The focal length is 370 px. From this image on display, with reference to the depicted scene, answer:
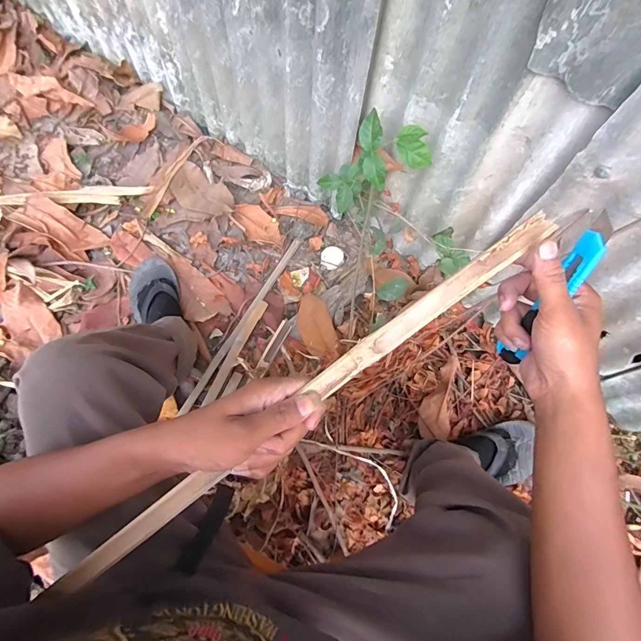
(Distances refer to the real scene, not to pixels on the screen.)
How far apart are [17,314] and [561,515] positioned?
41.84 inches

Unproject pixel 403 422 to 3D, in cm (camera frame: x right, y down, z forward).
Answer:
(18.8, 23.1, 83.4)

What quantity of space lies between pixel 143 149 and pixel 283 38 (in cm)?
57.6

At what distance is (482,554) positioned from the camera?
1.191ft

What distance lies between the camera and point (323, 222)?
0.965 metres

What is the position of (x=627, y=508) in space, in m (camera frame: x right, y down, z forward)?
(0.656, 0.402, 0.774)

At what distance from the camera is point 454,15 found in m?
0.523

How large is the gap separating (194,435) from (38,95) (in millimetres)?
1307

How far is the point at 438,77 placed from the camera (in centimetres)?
59.8

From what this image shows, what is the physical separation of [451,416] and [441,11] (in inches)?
28.78

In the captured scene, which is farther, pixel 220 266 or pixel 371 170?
pixel 220 266

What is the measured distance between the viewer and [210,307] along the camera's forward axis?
0.898 metres

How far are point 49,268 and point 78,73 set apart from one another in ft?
2.111

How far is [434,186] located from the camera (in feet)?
2.500

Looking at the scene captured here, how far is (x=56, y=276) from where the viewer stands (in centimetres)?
91.9

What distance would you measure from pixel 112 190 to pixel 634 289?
3.793ft

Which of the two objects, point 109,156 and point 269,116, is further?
point 109,156

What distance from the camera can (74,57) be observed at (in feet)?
3.831

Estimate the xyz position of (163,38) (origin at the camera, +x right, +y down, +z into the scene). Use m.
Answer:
(-0.385, -0.695, 0.939)

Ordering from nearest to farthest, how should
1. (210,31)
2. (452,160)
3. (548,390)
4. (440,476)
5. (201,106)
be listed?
(548,390) → (440,476) → (452,160) → (210,31) → (201,106)

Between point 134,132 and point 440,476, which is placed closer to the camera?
point 440,476

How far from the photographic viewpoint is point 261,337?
87.4 cm

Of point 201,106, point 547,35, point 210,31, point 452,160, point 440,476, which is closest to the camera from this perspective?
point 547,35
